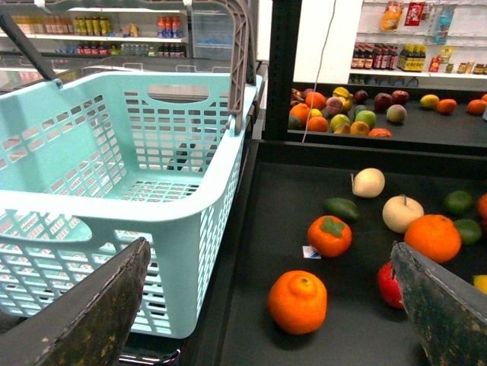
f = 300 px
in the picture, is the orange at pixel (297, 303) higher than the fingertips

no

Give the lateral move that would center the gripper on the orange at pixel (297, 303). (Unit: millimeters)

right 71 millimeters

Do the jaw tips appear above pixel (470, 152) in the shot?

no

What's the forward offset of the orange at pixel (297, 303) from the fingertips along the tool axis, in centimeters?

22.2 centimeters

